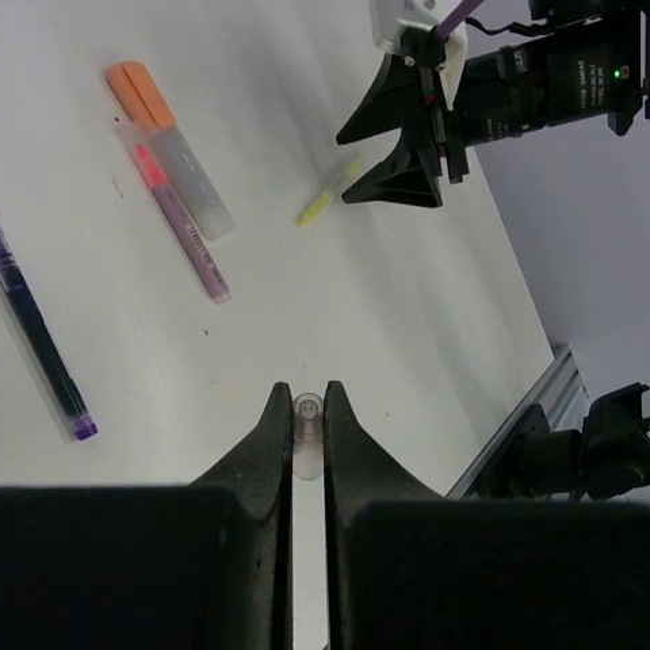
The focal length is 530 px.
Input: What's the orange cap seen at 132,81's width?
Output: 0.9 inches
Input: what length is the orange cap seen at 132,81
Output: 1.7 inches
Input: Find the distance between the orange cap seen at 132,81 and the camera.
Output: 12.2 inches
